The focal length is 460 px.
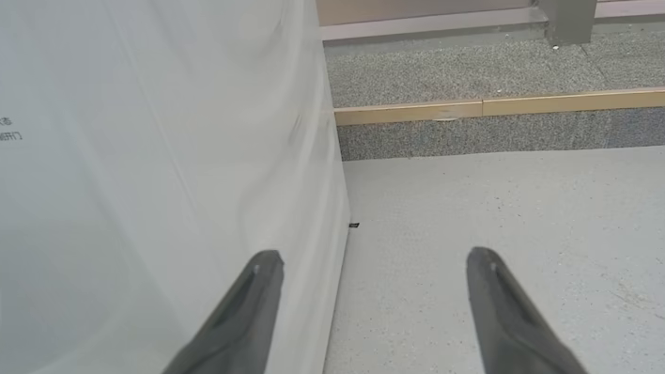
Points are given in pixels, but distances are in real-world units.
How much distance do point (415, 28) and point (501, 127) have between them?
342 millimetres

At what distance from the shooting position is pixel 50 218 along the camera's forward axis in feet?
0.73

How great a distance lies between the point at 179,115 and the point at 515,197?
2.208ft

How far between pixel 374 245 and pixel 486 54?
1.800 ft

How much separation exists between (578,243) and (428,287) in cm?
25.1

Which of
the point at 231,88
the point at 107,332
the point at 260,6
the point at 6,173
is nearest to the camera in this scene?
the point at 6,173

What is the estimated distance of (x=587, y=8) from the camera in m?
0.96

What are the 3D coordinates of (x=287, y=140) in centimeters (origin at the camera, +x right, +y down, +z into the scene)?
(-4.4, -4.5, 45.6)

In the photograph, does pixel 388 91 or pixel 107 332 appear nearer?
pixel 107 332

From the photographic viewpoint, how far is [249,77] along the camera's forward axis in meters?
0.37

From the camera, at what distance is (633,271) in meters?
0.63

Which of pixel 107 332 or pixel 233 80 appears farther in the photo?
pixel 233 80

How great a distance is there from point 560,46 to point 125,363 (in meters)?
1.05

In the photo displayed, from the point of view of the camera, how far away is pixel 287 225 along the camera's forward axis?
0.45 metres

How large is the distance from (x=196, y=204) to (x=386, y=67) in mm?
816

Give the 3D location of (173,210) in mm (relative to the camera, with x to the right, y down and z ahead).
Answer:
(-87, 13, 259)

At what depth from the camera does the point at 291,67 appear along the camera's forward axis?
1.555 feet

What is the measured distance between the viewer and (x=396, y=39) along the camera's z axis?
108.3cm

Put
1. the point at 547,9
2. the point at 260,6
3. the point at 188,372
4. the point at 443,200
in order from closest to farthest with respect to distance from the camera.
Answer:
1. the point at 188,372
2. the point at 260,6
3. the point at 443,200
4. the point at 547,9

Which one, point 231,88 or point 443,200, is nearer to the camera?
point 231,88

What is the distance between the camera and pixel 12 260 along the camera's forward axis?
246 mm

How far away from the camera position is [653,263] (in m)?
0.63

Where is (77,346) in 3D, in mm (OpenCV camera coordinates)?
(-154, 97, 288)
